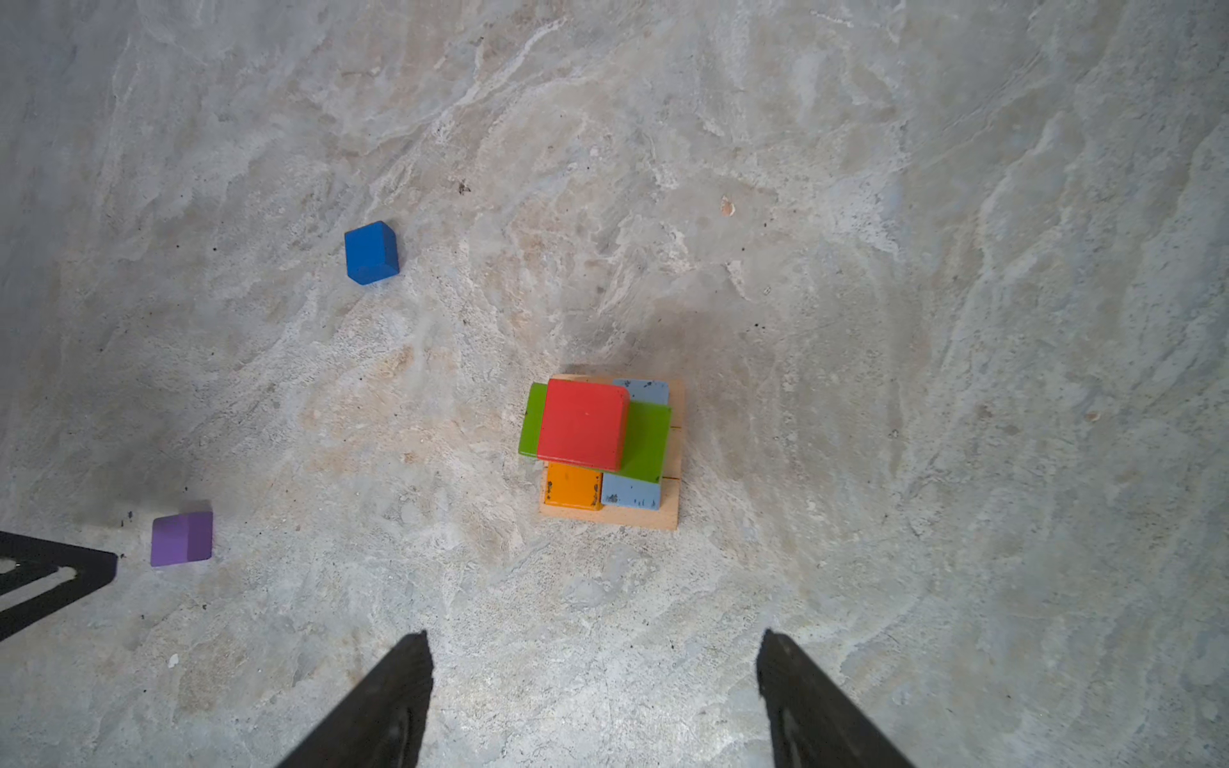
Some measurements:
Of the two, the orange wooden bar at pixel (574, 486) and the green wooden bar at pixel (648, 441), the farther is the orange wooden bar.
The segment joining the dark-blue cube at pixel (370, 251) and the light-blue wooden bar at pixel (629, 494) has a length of 23 centimeters.
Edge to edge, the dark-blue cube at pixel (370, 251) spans 3 centimeters.
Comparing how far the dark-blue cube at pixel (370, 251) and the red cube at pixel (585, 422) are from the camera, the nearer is the red cube.
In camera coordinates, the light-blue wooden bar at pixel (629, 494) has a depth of 21 centimeters.
